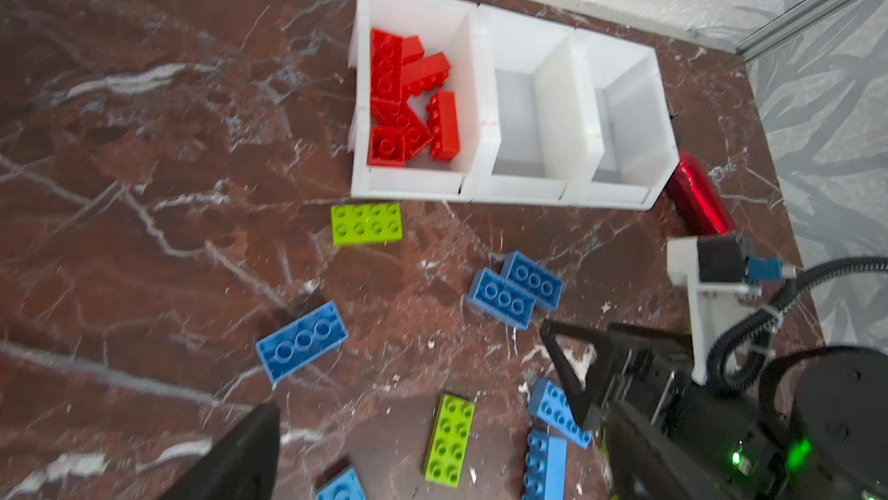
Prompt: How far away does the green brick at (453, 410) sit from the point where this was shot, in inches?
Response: approx. 13.5 in

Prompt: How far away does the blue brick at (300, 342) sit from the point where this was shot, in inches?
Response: approx. 12.3 in

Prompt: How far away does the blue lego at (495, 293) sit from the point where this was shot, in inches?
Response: approx. 14.8 in

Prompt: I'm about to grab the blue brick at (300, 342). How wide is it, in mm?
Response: approx. 34 mm

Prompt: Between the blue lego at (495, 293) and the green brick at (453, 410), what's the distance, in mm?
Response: approx. 107 mm

